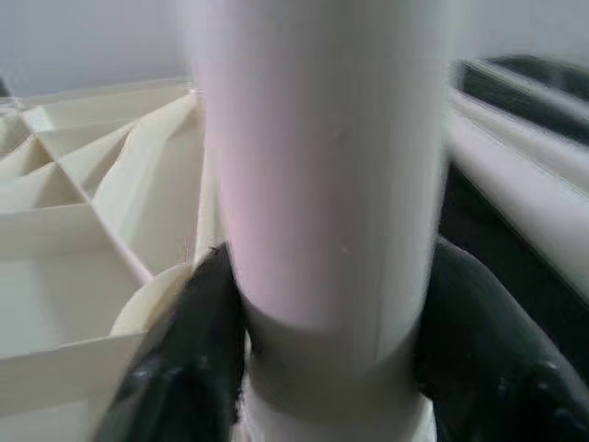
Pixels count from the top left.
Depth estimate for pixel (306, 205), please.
0.054 m
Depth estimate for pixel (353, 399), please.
0.068 m
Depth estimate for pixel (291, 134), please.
0.053 m
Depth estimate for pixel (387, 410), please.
0.070 m
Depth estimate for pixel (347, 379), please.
0.066 m
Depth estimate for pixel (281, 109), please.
0.053 m
